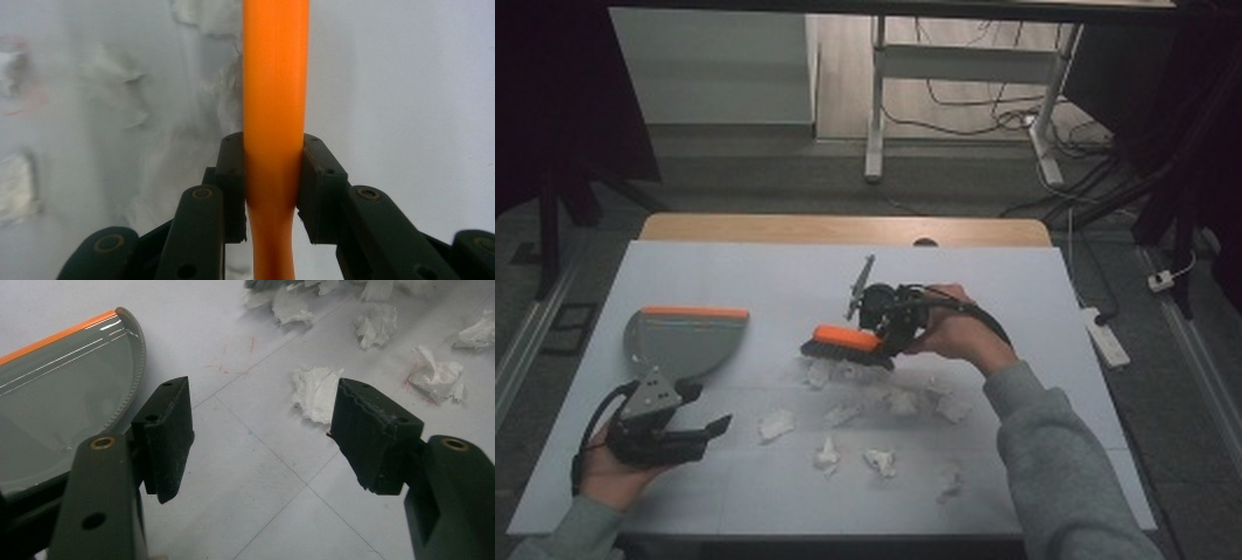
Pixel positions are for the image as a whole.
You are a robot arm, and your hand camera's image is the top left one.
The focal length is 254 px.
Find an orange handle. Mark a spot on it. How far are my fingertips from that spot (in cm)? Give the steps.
Where the fingertips would meet: at (267, 159), depth ~ 11.2 cm
Orange handle: at (275, 117), depth ~ 8.5 cm
Ahead = object depth - fingertip depth = 8.5 - 11.2 = -2.7 cm
Right of the fingertips ~ 0.1 cm
Down from the fingertips ~ -1.6 cm
Distance = sqrt(ahead**2 + right**2 + down**2) = sqrt((-2.7)**2 + 0.1**2 + (-1.6)**2) = 3.1 cm
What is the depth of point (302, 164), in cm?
9.2
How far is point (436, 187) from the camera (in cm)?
17.4
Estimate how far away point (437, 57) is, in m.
0.169
